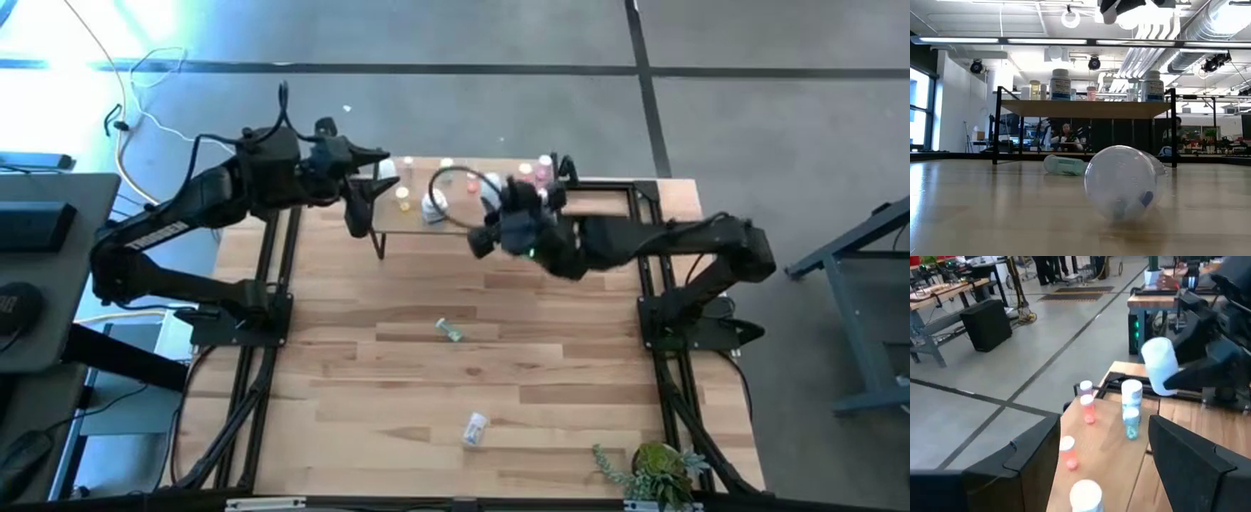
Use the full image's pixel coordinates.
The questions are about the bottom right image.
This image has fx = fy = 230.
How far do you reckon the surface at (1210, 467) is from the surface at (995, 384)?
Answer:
Roughly 2.64 m in a straight line.
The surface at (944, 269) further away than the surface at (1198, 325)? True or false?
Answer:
True.
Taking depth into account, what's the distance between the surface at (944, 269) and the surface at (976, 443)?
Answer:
Somewhere around 2.64 m.
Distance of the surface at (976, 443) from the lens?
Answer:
1.86 m.
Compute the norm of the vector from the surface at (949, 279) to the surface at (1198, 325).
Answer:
roughly 3.80 m
